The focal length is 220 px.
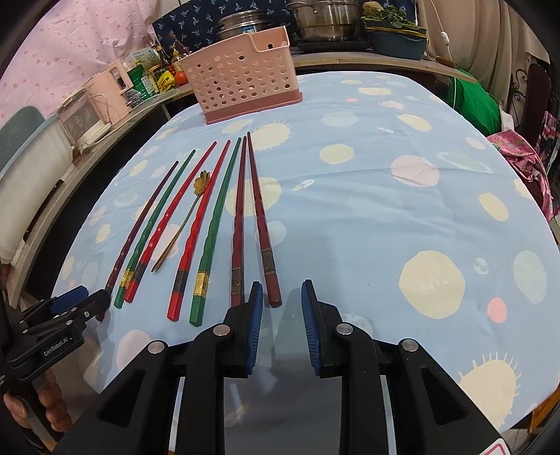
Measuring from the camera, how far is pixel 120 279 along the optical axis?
0.561 ft

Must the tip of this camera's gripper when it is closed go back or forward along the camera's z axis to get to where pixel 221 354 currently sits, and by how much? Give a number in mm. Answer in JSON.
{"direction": "back", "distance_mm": 65}

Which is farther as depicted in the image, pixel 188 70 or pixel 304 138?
pixel 188 70

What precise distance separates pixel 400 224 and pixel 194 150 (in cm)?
28.4

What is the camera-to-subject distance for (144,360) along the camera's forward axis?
0.171 ft

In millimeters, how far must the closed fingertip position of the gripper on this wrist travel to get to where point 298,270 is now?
19

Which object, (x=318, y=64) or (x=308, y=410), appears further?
(x=318, y=64)

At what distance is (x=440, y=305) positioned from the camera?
98 millimetres

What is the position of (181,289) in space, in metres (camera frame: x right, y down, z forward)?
(-0.074, 0.040, 0.144)

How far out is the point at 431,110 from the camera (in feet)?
0.765

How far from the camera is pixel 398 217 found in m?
0.141

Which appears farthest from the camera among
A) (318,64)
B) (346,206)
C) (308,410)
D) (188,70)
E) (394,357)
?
(318,64)

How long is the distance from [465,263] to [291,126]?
247 mm

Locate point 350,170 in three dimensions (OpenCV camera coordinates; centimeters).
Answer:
(6.2, -5.7, 18.0)

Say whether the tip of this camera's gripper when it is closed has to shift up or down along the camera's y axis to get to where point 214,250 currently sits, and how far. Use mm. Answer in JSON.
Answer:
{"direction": "up", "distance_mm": 25}

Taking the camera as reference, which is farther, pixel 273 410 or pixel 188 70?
pixel 188 70

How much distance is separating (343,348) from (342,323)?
1.3cm

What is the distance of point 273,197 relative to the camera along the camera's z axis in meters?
0.184

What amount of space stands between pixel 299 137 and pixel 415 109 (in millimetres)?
196

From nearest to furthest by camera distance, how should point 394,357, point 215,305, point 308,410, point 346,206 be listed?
point 394,357
point 308,410
point 215,305
point 346,206

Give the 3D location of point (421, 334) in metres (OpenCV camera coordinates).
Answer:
(0.078, 0.055, 0.093)

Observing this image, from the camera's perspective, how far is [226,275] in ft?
0.484

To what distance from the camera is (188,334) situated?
0.410ft

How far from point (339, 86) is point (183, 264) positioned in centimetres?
41.2

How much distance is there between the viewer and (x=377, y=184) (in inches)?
6.44

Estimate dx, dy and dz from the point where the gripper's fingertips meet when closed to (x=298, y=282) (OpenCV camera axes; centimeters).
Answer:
(0.9, -0.7, 0.3)

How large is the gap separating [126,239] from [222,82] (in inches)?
11.17
